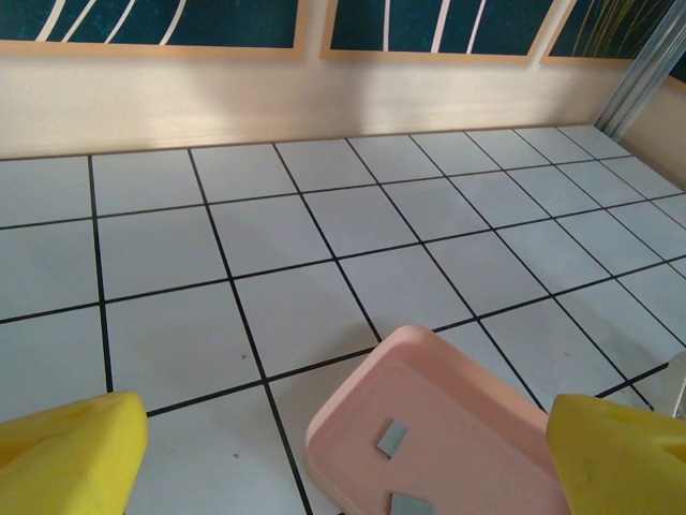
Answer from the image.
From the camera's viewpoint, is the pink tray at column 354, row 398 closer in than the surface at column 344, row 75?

Yep

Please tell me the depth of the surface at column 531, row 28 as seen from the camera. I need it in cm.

56.5 cm

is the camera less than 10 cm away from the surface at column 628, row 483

Yep

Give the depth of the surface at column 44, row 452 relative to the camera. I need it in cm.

6.6 cm

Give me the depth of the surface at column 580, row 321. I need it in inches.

16.2 in

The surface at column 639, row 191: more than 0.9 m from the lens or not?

Nope

